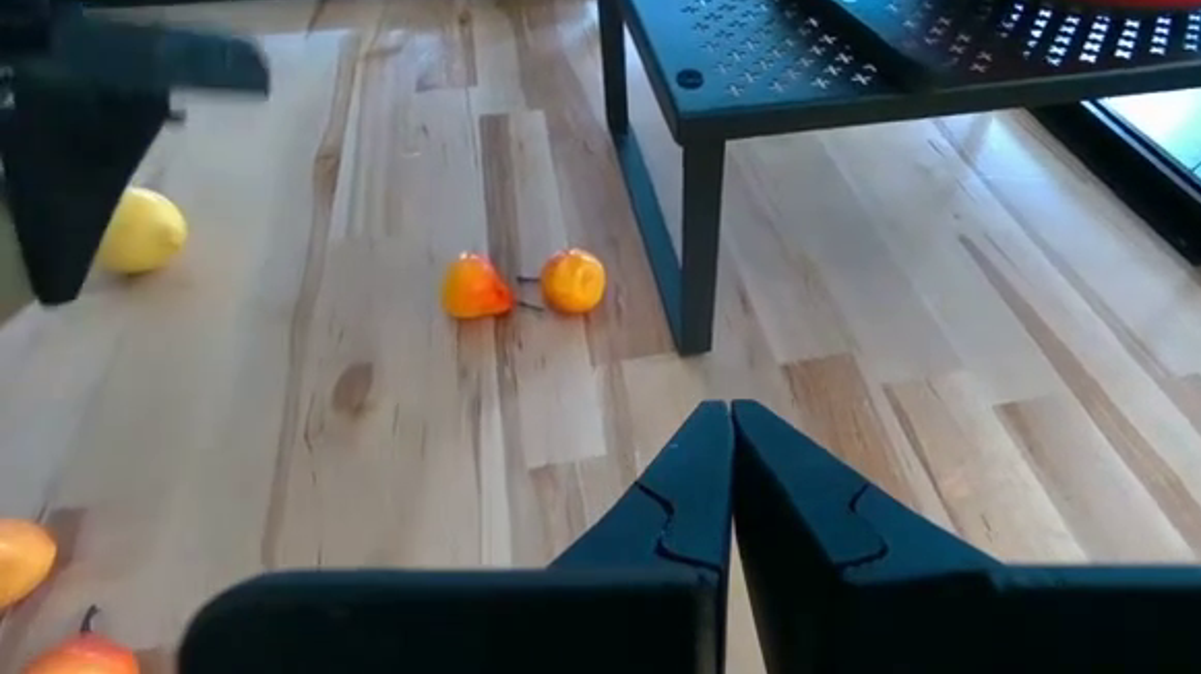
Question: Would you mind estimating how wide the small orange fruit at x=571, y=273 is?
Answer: 32 millimetres

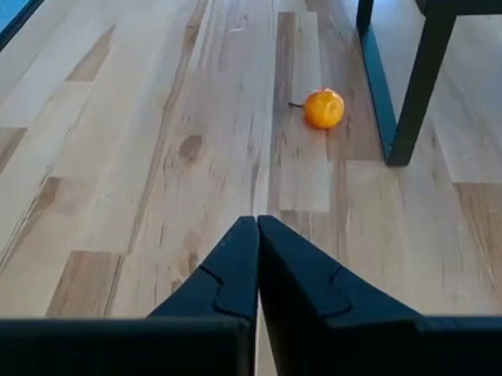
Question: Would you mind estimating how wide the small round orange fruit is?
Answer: 31 millimetres

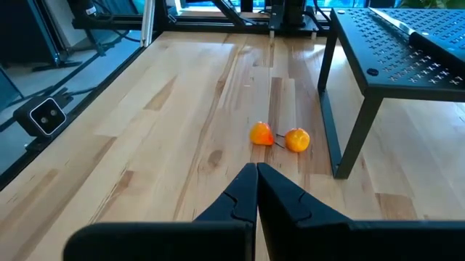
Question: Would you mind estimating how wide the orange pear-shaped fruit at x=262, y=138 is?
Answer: 30 millimetres

